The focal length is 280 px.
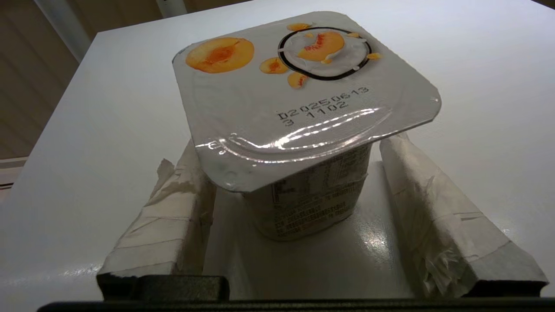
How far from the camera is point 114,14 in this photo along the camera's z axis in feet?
1.805

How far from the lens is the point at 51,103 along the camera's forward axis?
2.307 feet
